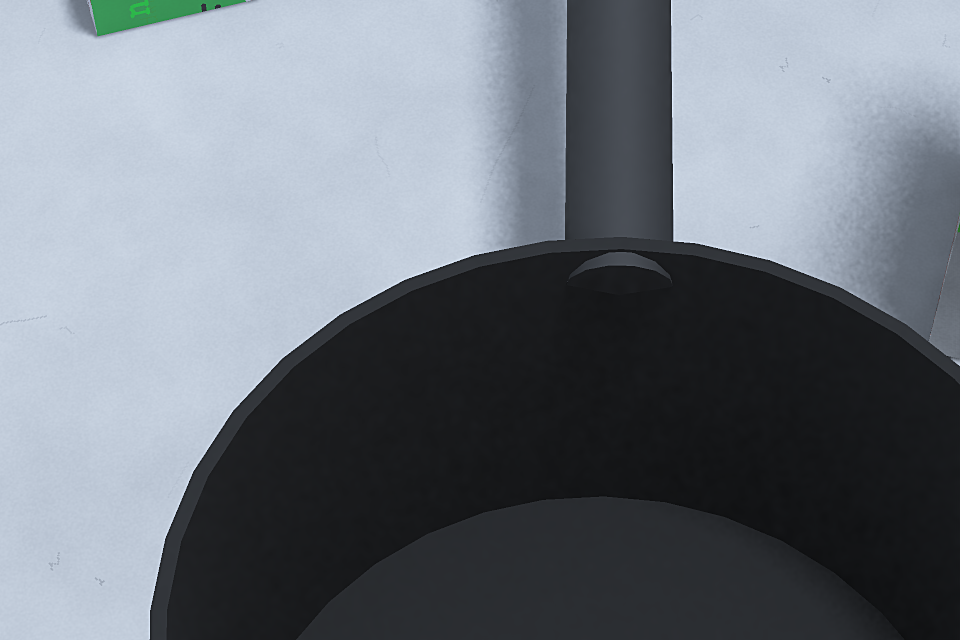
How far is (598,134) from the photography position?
19.60 inches

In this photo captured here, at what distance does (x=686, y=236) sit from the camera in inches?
23.83

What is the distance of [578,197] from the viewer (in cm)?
49.5

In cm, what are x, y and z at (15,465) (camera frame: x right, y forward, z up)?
(-10.7, 56.8, -3.4)

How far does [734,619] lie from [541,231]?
11.7cm

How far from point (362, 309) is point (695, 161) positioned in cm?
16.6

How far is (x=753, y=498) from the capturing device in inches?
21.42

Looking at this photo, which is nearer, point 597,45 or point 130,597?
point 597,45

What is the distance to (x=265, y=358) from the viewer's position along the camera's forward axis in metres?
0.585

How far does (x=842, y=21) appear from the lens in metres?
0.645

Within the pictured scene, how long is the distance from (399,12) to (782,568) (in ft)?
0.625

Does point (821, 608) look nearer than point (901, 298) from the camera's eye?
Yes

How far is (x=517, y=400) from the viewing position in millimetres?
523

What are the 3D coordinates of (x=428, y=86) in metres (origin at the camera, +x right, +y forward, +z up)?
(-0.013, 0.633, 0.060)

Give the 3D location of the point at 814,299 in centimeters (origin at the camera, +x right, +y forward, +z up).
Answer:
(6.5, 48.1, 0.4)

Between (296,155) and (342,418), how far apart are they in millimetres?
140

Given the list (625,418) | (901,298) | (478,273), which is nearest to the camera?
(478,273)

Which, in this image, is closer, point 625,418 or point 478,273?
point 478,273

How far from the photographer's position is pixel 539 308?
49.9 cm

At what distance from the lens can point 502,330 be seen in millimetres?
502

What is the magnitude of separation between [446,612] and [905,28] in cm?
21.1

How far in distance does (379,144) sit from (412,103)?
16 millimetres

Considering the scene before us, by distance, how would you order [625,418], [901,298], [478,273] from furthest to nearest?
[901,298] > [625,418] > [478,273]
